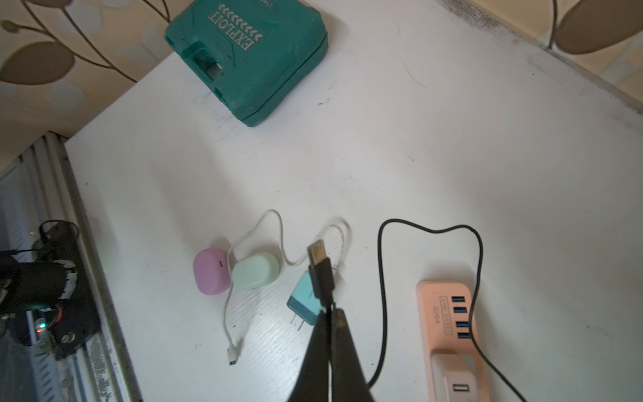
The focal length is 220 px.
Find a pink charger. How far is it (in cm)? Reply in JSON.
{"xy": [211, 265], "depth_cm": 30.4}
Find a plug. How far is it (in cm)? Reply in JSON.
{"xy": [454, 372], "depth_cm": 19.4}
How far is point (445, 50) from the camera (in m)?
0.345
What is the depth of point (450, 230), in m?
0.278
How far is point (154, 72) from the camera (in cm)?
46.0
